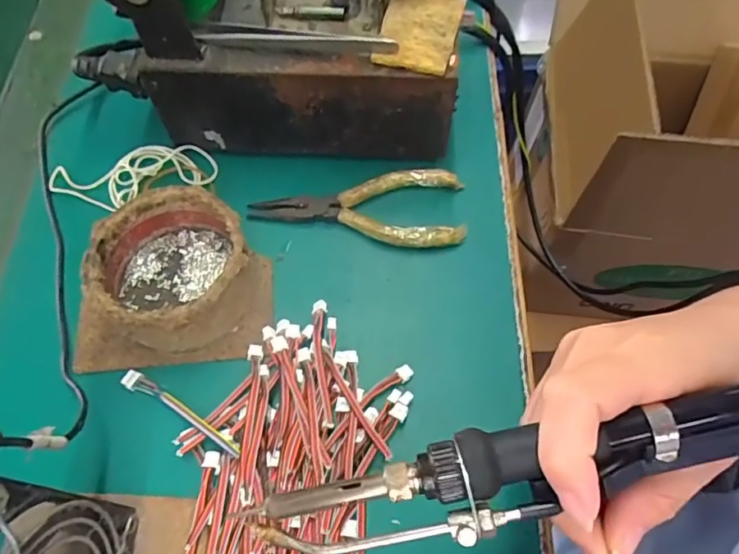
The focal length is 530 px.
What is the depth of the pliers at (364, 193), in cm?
33.2
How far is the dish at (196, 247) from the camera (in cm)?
29.7
